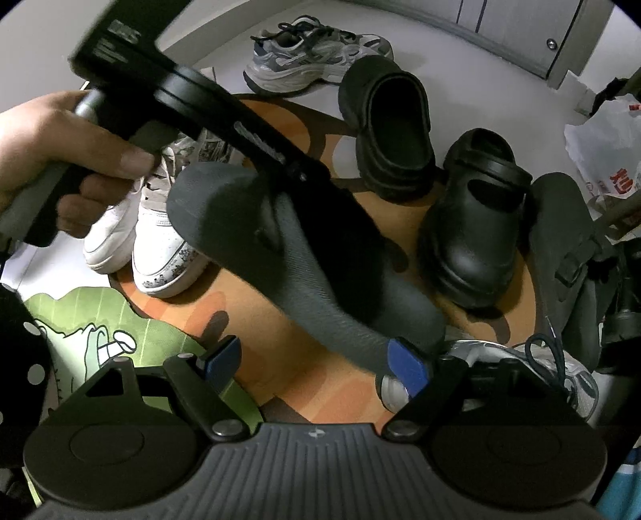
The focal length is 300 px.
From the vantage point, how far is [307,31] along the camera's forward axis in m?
0.331

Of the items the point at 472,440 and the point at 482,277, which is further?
the point at 482,277

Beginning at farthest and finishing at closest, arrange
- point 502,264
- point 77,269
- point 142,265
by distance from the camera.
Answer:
1. point 77,269
2. point 142,265
3. point 502,264

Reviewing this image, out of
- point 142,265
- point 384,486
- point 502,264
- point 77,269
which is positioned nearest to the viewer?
point 384,486

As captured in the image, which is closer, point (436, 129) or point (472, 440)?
point (472, 440)

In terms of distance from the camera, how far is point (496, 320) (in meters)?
0.297

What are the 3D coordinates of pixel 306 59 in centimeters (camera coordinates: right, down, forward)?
(-1.7, -32.3, 37.3)

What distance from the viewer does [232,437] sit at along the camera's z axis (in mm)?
53

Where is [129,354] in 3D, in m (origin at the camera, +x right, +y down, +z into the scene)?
(-0.235, 0.105, 0.306)

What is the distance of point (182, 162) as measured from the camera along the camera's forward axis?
0.284 metres

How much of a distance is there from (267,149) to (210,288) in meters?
0.237

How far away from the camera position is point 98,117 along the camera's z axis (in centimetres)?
10.6

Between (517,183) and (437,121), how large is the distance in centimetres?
21.7

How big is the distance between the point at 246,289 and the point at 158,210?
0.451 ft

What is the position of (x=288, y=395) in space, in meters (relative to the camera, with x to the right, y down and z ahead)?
(-0.030, 0.129, 0.285)

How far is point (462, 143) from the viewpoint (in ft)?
1.055

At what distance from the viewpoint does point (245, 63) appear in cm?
48.4

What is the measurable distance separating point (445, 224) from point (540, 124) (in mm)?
406

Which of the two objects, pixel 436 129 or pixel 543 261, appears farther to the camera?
pixel 436 129

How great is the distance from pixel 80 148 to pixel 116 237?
0.246 metres

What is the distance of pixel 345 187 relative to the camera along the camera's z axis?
0.362 metres

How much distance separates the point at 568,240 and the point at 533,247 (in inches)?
2.05

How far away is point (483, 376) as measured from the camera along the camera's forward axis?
0.080 m
